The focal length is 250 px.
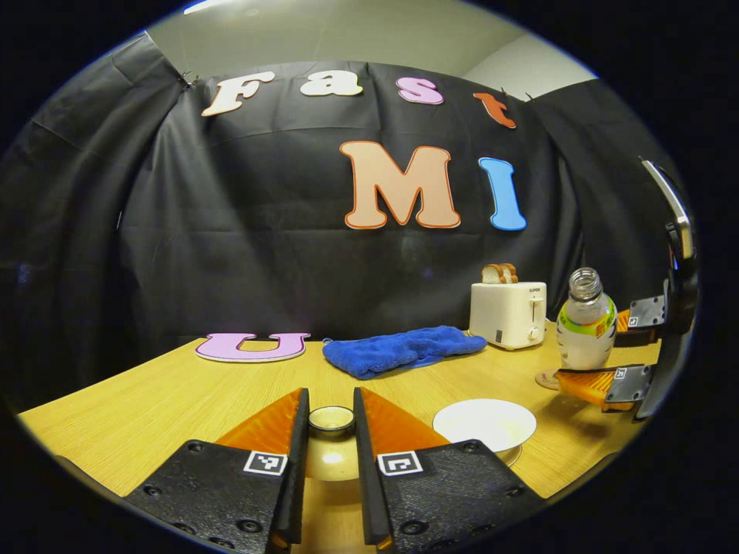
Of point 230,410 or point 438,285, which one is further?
point 438,285

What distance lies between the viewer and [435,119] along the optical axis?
2.284 ft

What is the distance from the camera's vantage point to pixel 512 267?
539 millimetres

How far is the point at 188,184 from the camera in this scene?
547 millimetres

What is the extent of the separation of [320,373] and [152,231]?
67.0 centimetres

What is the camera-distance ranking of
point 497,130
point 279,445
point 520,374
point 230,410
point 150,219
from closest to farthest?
point 279,445 → point 230,410 → point 520,374 → point 150,219 → point 497,130

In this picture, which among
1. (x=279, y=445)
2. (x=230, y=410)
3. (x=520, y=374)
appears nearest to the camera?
(x=279, y=445)

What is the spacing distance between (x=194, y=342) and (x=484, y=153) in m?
1.14

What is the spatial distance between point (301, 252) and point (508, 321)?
545 millimetres

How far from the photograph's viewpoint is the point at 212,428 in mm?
168

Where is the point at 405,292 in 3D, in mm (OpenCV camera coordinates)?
(102, 50, 691)

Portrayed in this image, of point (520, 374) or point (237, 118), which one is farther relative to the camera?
point (237, 118)

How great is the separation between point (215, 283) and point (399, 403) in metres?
0.58

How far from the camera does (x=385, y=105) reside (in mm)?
678

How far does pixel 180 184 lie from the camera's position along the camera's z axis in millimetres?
539

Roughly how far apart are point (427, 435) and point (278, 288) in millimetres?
607

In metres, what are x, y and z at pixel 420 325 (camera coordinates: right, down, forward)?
(0.152, 0.159, 0.696)

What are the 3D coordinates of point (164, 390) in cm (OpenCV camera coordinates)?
(-28.0, 18.4, 22.0)

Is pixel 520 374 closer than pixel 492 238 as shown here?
Yes

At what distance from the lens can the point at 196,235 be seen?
1.831ft

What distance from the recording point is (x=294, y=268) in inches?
25.12

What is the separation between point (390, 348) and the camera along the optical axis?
417mm

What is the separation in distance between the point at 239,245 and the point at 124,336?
536 millimetres
